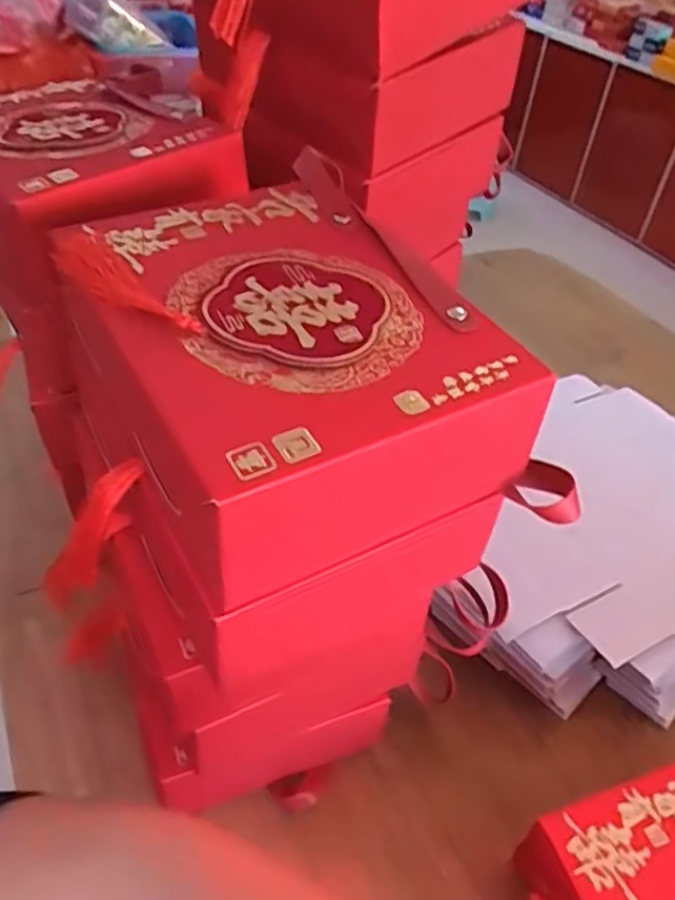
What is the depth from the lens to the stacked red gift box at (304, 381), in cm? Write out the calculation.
Edge pixels: (107, 467), (472, 305)
Physical size parallel to the image plane ≈ 16.8 cm
Size in the image = sqrt((472 - 107)^2 + (467 - 305)^2) = 399 px
Focal length ≈ 700 px
Depth = focal length * physical size / size in the image = 700 * 16.8 / 399 = 29.5 cm
